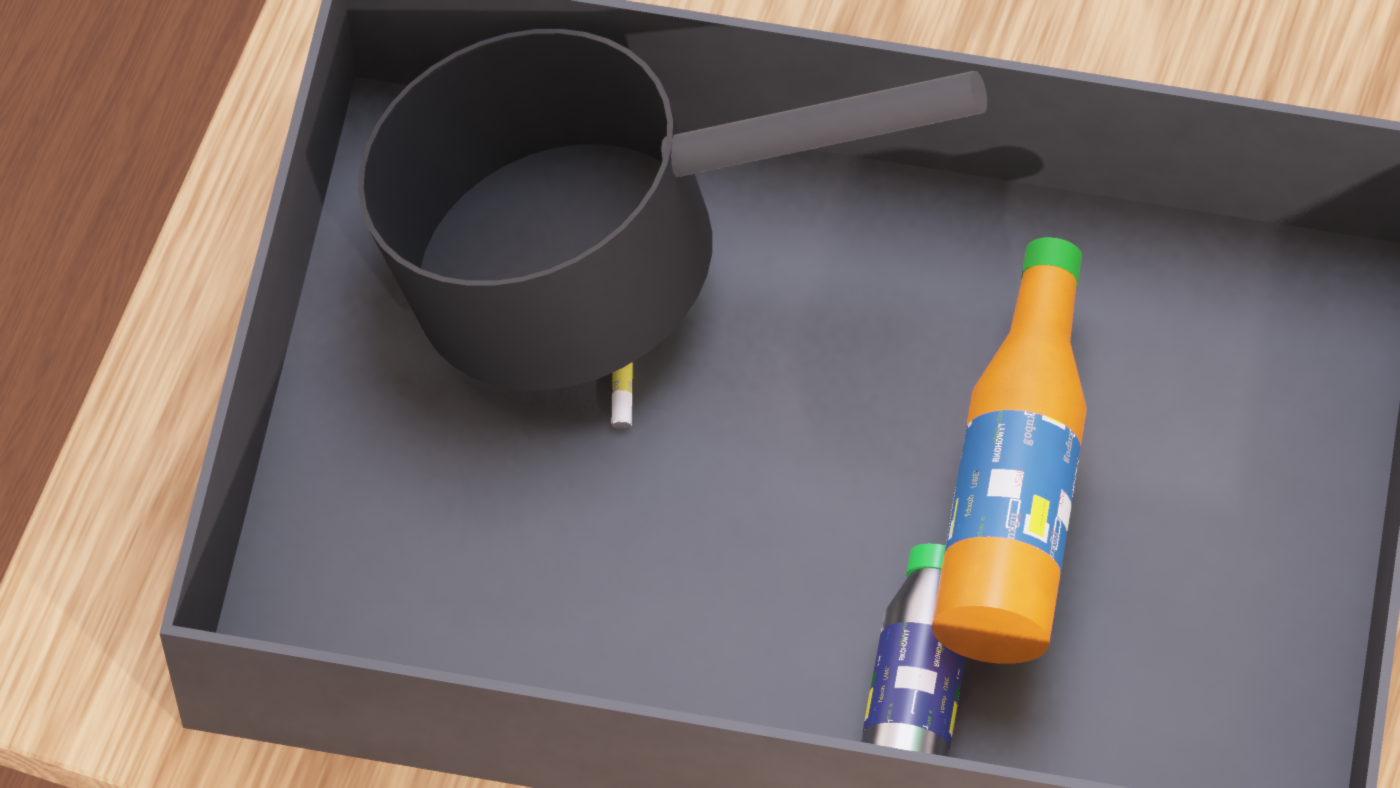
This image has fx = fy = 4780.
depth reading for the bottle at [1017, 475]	8.0 ft
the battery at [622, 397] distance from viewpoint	8.3 ft
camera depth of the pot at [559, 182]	8.5 ft
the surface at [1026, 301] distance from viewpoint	8.2 ft
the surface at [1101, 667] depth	8.1 ft
